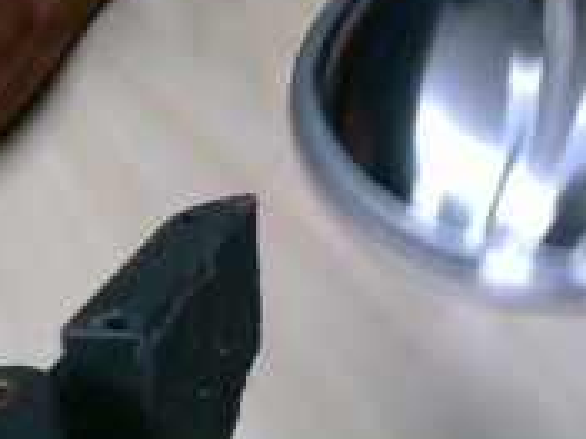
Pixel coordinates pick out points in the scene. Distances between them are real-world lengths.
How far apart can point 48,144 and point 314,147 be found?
81mm

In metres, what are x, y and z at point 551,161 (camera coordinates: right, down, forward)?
(0.060, -0.013, 0.160)

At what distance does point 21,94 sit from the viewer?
0.718 ft

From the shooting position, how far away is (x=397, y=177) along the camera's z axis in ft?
0.559

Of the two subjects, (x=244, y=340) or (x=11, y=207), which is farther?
(x=11, y=207)

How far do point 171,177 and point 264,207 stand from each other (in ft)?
0.096

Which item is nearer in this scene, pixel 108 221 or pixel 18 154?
pixel 108 221

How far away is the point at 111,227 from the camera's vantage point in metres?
0.191

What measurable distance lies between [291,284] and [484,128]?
0.059m

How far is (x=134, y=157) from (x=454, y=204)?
0.295 ft

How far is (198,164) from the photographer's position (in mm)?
196

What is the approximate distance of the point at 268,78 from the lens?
0.684 feet

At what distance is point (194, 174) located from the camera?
19.4 centimetres

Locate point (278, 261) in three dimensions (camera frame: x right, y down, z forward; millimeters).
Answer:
(-3, 9, 171)

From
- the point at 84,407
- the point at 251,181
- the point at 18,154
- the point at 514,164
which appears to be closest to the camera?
the point at 84,407

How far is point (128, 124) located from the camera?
212 millimetres

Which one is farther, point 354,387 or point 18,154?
point 18,154

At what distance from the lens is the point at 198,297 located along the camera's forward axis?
0.253 feet

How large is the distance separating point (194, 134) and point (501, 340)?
10.2 cm

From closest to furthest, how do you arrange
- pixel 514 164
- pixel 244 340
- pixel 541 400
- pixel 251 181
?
pixel 244 340, pixel 541 400, pixel 514 164, pixel 251 181

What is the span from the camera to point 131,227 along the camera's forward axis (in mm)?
189

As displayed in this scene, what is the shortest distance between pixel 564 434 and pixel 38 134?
0.539 ft

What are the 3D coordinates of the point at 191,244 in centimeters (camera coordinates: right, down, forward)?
(-1.1, 0.3, 8.5)
